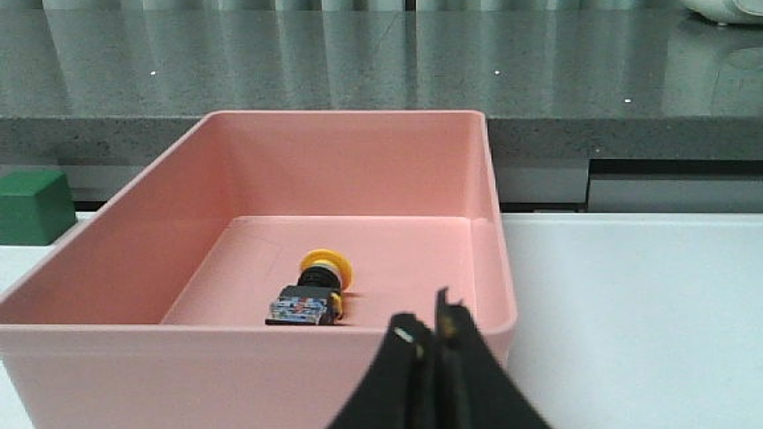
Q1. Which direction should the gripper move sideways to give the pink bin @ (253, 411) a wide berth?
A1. Right

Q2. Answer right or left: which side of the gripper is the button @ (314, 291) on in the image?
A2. Left

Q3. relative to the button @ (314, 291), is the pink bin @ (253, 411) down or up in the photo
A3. Down

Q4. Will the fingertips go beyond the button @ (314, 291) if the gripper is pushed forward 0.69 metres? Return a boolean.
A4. True

